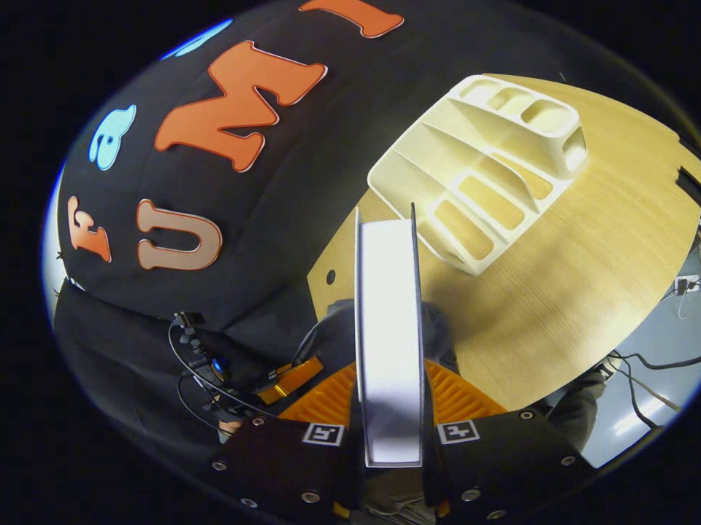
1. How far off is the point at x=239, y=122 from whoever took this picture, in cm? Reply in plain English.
The range from the camera to the point at x=239, y=122 is 40.0 cm.
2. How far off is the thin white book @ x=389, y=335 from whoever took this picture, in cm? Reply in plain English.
The range from the camera to the thin white book @ x=389, y=335 is 10.1 cm.
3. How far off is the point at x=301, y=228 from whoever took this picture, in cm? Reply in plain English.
The range from the camera to the point at x=301, y=228 is 75.5 cm.
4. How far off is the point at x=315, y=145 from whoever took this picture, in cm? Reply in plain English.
The range from the camera to the point at x=315, y=145 is 53.2 cm.
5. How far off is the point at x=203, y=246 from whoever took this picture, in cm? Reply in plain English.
The range from the camera to the point at x=203, y=246 is 63.0 cm.
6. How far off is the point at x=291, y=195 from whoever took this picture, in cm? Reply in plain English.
The range from the camera to the point at x=291, y=195 is 64.2 cm.
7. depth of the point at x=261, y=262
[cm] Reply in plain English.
In this image, the depth of the point at x=261, y=262 is roughly 79.5 cm.
